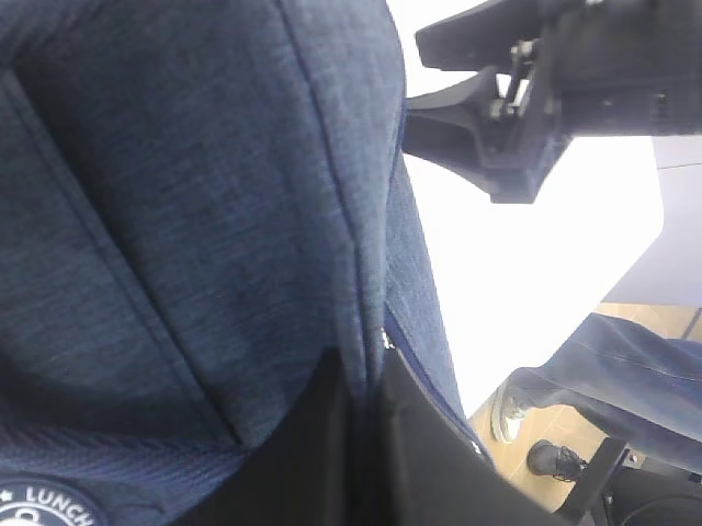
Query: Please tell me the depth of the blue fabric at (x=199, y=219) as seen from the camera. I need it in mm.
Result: About 118 mm.
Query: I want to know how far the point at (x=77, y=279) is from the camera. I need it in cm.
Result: I'd estimate 12 cm.
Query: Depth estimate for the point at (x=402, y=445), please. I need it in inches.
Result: Roughly 3 in from the viewpoint.
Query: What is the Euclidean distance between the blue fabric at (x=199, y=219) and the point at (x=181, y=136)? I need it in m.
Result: About 0.02 m, straight-line.
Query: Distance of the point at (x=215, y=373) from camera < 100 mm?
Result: No.
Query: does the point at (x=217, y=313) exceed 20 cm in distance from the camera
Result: No.
